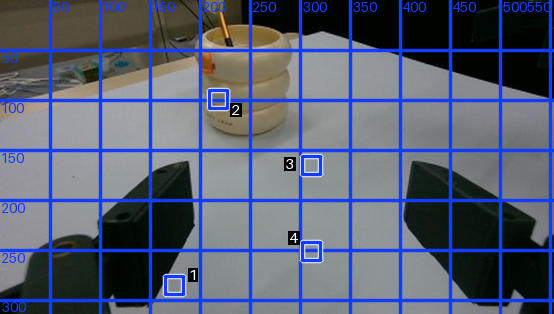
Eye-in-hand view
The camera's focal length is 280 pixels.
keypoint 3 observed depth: 28.8 cm
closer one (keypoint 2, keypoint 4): keypoint 4
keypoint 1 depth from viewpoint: 18.5 cm
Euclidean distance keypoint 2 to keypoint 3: 11.8 cm
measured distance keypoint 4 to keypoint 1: 9.7 cm
